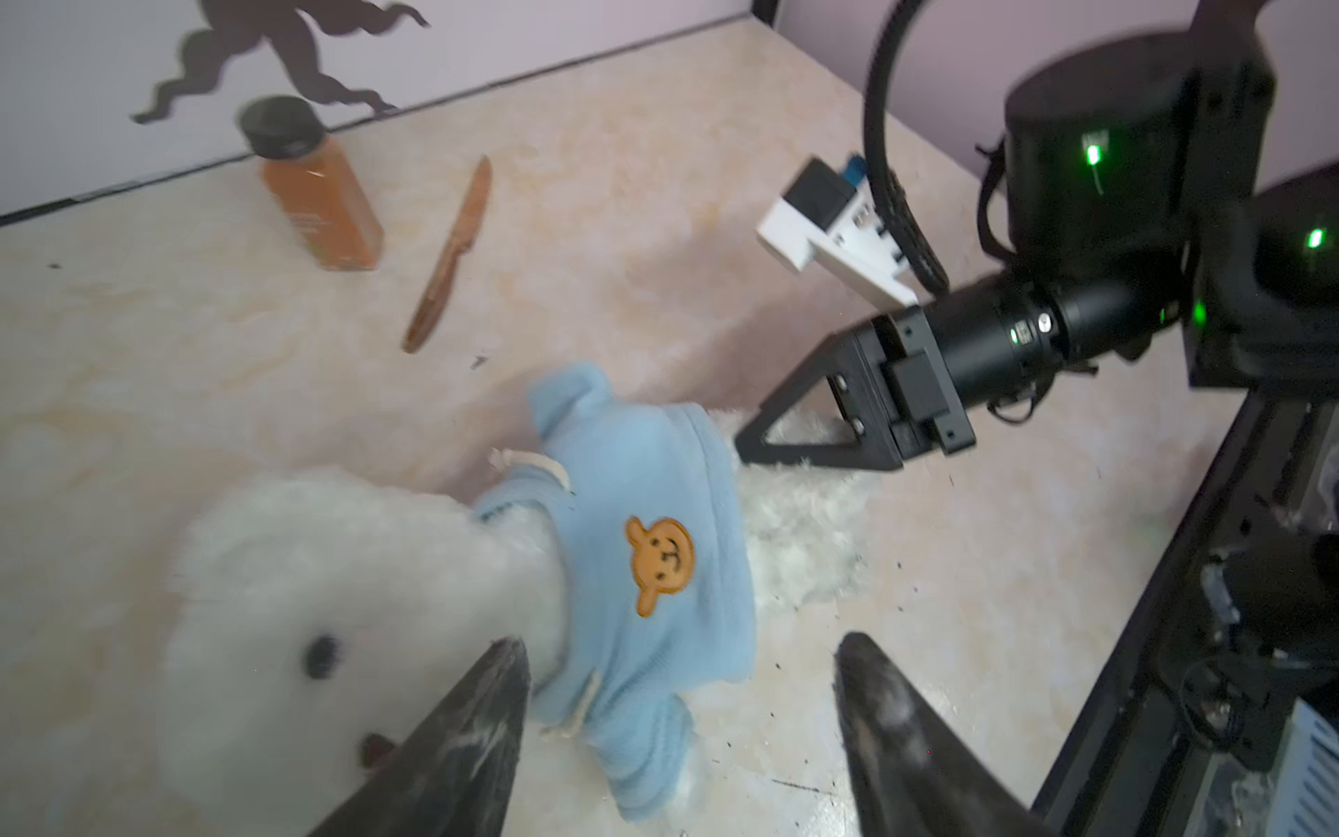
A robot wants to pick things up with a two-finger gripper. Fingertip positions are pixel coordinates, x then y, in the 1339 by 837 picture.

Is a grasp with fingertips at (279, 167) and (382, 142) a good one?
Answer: No

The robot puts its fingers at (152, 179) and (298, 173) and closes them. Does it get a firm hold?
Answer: No

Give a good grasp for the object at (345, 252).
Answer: [[248, 164], [356, 163]]

